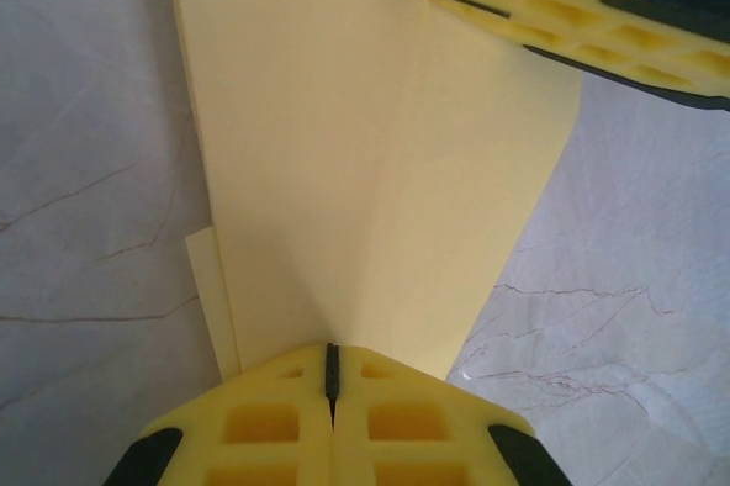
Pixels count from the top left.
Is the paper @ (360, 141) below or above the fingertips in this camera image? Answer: Above.
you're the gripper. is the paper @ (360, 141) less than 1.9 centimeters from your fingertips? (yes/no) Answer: No.
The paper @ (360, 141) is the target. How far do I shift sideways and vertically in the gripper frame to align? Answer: Right by 0.5 centimeters and up by 4.2 centimeters.
